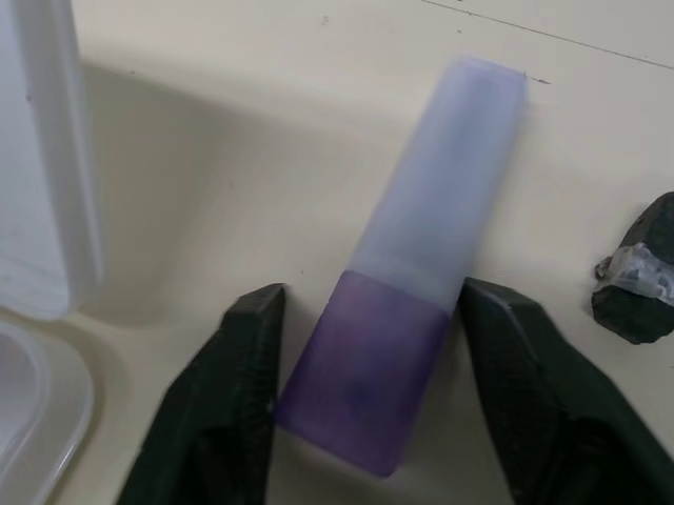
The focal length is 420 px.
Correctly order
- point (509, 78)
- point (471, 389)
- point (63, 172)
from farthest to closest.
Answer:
point (509, 78)
point (471, 389)
point (63, 172)

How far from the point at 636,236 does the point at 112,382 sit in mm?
127

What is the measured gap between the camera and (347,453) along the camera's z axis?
79mm

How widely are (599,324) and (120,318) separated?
0.380 ft

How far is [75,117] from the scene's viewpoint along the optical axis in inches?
2.82

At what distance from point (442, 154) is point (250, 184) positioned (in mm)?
52

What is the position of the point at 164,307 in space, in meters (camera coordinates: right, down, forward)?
(-0.040, 0.013, 0.100)

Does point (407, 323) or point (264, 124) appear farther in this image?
point (264, 124)

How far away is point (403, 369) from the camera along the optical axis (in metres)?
0.08

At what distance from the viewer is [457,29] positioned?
14.4 centimetres

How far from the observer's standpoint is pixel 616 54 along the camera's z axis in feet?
0.46

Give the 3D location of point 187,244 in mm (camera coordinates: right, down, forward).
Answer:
(-37, -2, 107)

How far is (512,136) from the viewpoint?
0.371ft

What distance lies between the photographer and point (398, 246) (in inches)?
3.71

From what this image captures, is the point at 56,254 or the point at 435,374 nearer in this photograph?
the point at 56,254

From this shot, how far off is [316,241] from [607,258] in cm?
7.4

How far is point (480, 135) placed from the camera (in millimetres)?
109
